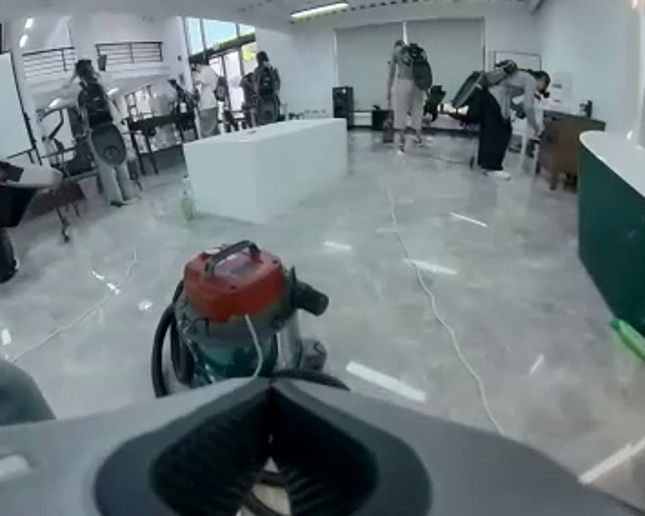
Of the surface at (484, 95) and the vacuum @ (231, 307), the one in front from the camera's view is the vacuum @ (231, 307).
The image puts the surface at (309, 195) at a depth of 227 centimetres.
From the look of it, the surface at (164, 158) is 377 centimetres from the camera.
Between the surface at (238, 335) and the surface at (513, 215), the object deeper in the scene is the surface at (513, 215).
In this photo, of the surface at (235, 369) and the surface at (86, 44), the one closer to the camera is the surface at (235, 369).
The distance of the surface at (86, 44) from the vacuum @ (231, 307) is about 453 centimetres.
